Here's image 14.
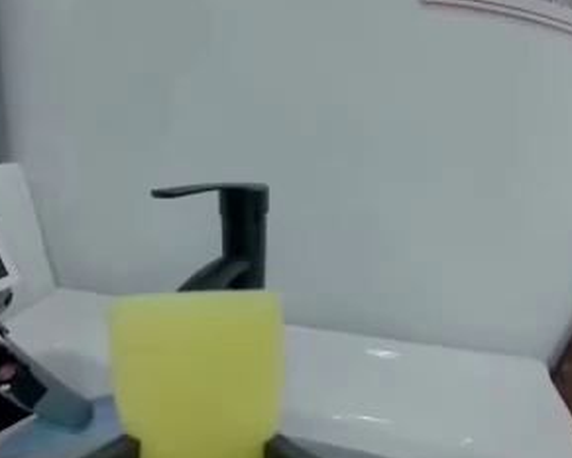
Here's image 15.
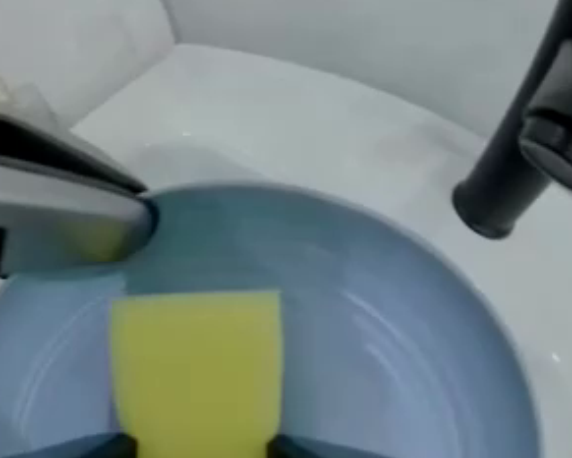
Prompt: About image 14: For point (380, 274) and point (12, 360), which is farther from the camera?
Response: point (380, 274)

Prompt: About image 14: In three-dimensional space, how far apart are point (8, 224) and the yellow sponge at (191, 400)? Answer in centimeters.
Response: 46.3 cm

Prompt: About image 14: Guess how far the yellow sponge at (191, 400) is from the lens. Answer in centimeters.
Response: 8.9 cm

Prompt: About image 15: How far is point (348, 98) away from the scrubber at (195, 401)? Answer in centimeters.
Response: 24.8 cm

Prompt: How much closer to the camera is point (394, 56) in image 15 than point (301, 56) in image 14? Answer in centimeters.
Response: 6.3 cm

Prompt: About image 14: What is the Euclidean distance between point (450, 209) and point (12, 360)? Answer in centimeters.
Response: 41.1 cm

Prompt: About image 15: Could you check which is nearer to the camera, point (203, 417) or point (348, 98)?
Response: point (203, 417)

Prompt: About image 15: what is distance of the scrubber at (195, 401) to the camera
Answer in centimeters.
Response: 8.2 cm

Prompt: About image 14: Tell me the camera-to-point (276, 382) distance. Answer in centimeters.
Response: 9.9 cm

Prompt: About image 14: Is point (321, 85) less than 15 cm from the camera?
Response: no

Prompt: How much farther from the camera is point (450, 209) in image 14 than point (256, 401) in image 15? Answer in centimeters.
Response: 23.0 cm

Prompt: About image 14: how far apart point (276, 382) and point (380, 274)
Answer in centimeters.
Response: 26.9 cm

